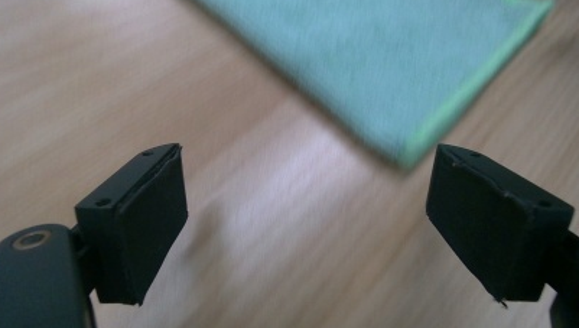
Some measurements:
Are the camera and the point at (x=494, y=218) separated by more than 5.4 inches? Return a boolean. False
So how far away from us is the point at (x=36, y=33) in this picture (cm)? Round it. 15 centimeters.
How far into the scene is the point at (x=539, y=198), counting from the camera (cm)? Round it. 7 centimeters.
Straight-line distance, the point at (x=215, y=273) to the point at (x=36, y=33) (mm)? 150 millimeters.
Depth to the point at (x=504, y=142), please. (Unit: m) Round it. 0.13 meters.
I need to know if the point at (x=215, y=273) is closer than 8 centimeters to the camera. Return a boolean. False
